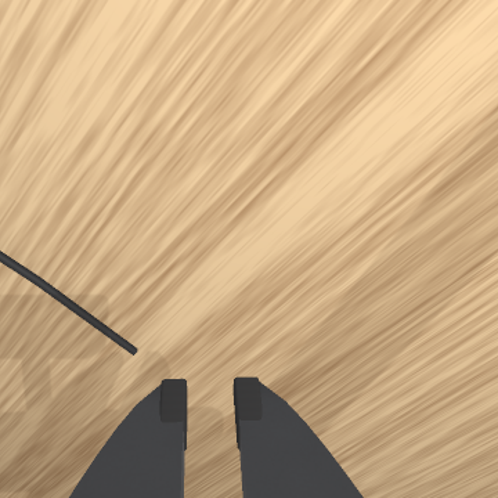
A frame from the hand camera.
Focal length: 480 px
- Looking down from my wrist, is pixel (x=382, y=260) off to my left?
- no
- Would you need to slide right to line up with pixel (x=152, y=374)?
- no
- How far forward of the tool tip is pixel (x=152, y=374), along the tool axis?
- roughly 0.108 m
